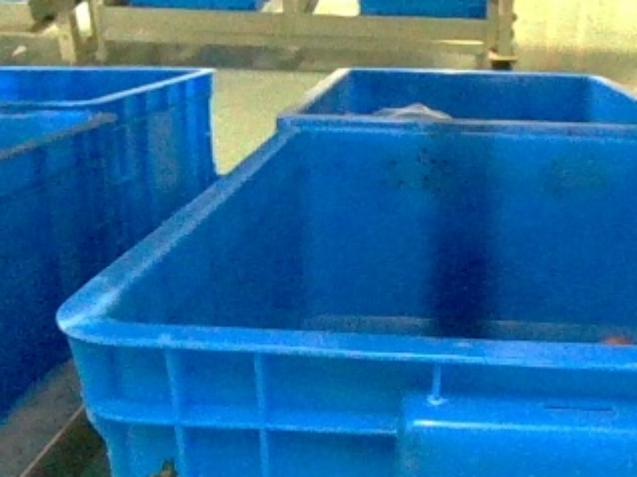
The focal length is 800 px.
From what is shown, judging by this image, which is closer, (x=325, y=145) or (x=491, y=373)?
(x=491, y=373)

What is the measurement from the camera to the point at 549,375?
0.23 metres

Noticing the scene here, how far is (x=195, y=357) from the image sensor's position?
0.796ft

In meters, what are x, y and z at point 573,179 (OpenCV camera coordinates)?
(0.198, -0.046, 0.616)

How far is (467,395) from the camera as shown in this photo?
233 mm

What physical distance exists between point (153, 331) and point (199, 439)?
0.04 m

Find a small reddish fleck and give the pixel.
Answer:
[615, 341]

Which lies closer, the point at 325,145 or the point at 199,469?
the point at 199,469

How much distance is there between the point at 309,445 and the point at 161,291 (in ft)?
0.34

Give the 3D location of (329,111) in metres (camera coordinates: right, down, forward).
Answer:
(0.014, -0.135, 0.894)

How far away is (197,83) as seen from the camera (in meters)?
1.04

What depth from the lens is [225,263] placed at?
415mm

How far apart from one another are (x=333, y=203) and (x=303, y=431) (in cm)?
41.1

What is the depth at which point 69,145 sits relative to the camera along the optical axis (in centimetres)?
61.7

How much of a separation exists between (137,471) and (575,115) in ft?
2.98

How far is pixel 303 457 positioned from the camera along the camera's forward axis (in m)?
0.25

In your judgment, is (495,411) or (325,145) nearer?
(495,411)

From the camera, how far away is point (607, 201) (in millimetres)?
617
